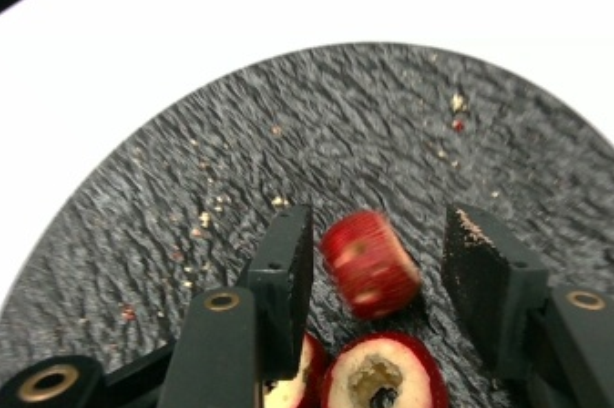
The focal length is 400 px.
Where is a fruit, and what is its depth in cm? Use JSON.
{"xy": [385, 392], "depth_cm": 9.3}
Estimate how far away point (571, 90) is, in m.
0.16
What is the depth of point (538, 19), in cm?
18.3
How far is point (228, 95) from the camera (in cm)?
17.4
